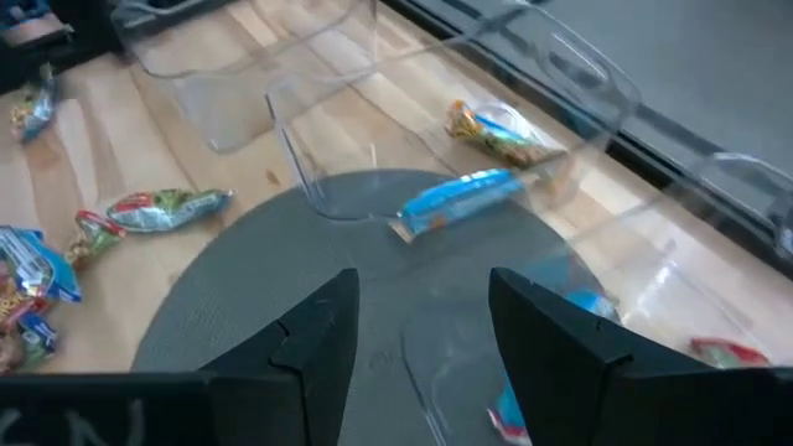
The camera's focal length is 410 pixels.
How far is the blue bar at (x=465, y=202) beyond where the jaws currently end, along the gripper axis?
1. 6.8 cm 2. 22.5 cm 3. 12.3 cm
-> 2
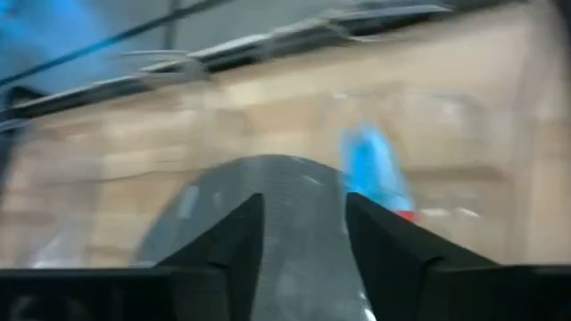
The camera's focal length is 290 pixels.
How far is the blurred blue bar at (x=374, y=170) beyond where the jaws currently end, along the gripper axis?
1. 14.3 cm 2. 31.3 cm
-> 1
